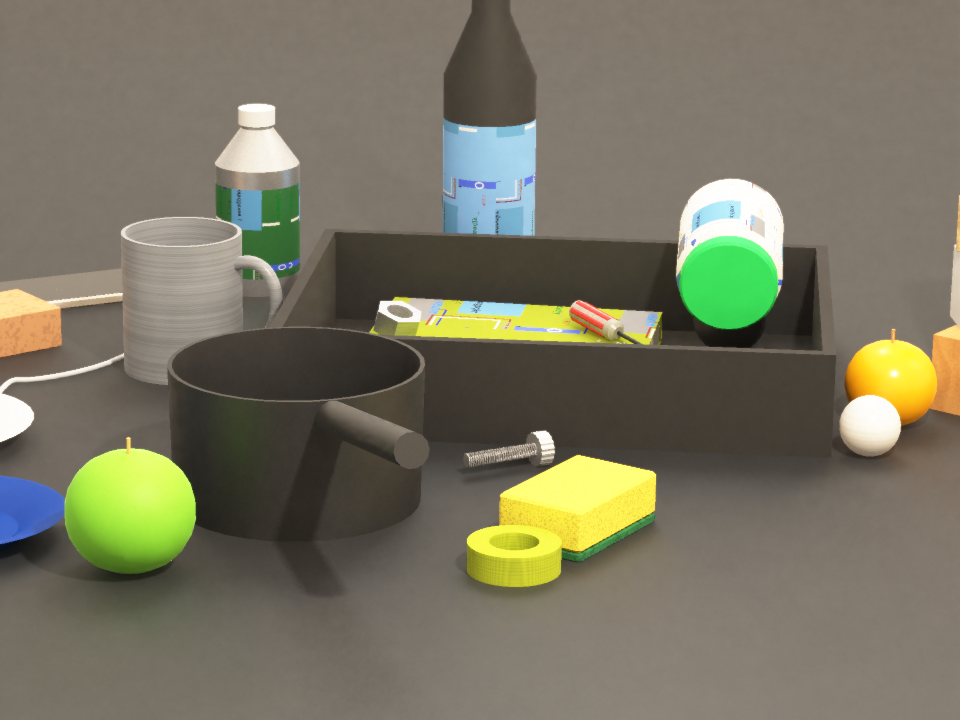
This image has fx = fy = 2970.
Question: For pixel (198, 22) and the jar near (730, 254), whose distance to the camera is larger?
Answer: pixel (198, 22)

Question: How far off is pixel (322, 76) from whoever took this picture?
Answer: roughly 10.9 ft

Question: What's the camera depth reading for the bolt near (531, 450)?
Answer: roughly 6.7 ft

Question: Is pixel (712, 246) nearer the camera than pixel (151, 69), or is it the reverse?
Answer: pixel (712, 246)

Question: Which is nearer to us in this shot, the ball near (870, 425) or pixel (219, 217)?
Answer: the ball near (870, 425)

Question: How far off is pixel (221, 385) from whoever took this picture?
Answer: roughly 6.6 ft

Question: How far from the camera would you say pixel (380, 719) is?
Answer: roughly 5.4 ft

